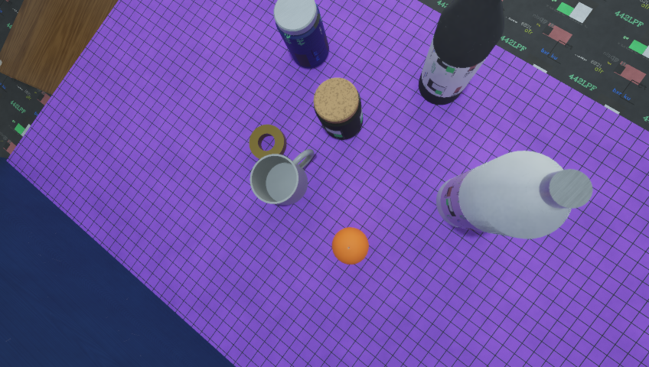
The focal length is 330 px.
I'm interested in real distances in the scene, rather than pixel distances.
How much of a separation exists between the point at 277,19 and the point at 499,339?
24.08 inches

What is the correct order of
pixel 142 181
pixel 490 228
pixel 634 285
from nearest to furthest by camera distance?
1. pixel 490 228
2. pixel 634 285
3. pixel 142 181

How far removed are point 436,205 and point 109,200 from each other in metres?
0.63

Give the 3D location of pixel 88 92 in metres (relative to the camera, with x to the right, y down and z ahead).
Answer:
(-0.493, -0.191, 0.688)

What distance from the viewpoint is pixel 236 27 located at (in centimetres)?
65.0

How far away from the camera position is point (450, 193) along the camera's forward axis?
0.46 meters

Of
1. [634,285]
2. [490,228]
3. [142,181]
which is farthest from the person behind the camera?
[142,181]

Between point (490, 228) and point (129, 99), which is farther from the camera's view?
point (129, 99)

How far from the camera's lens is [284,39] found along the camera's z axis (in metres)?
0.53

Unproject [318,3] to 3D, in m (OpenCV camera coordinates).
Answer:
(-0.011, -0.343, 0.628)

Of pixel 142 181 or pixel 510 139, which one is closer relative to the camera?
pixel 510 139

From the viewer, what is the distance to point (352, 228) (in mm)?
541

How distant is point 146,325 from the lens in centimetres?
54.1

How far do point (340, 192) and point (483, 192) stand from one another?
0.29 metres

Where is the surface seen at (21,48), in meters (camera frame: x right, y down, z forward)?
(-1.113, -0.497, 1.212)

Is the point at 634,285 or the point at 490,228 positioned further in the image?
the point at 634,285

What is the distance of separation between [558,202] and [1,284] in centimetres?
65.0

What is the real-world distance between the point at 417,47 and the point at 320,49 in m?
0.18

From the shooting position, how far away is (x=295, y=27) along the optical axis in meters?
0.49

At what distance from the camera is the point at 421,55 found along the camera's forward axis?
1.934 feet

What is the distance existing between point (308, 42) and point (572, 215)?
50.8 cm

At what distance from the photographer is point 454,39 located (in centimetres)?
38.6

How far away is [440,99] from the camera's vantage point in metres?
0.55
